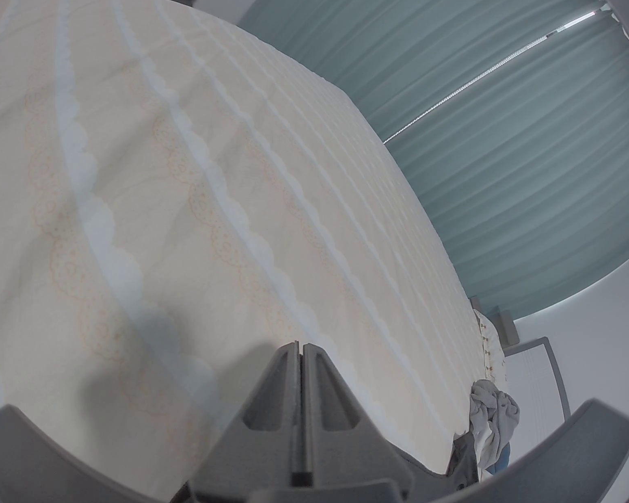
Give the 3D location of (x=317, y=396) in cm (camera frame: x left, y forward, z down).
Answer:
(-0.2, 6.3, 4.9)

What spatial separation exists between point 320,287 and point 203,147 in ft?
0.460

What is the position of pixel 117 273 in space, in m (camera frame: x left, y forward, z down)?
(0.086, 0.070, 0.011)

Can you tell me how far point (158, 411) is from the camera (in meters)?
0.061

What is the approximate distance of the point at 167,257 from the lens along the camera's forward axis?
0.295 feet

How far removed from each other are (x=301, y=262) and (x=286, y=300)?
0.037 meters

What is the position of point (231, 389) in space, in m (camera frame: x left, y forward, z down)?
(0.040, 0.088, 0.068)

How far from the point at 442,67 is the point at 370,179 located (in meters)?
1.047

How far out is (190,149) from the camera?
0.121 metres

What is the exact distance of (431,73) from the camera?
821 mm

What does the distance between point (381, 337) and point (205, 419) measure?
177 mm

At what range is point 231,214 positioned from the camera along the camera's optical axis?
13.0cm

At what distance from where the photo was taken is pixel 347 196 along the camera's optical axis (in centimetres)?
28.5

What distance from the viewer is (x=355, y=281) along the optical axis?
211 mm

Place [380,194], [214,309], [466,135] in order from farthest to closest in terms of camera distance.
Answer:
[466,135], [380,194], [214,309]

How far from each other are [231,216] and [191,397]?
0.105 metres

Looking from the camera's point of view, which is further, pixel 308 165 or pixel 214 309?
pixel 308 165

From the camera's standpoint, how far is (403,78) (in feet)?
2.954

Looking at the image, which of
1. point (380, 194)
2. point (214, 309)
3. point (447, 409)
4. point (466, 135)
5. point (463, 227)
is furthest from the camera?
point (463, 227)

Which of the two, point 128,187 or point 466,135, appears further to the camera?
point 466,135

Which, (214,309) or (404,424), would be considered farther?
(404,424)

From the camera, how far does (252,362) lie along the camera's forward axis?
10.3 cm

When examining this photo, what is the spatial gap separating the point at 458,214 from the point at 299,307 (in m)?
1.291
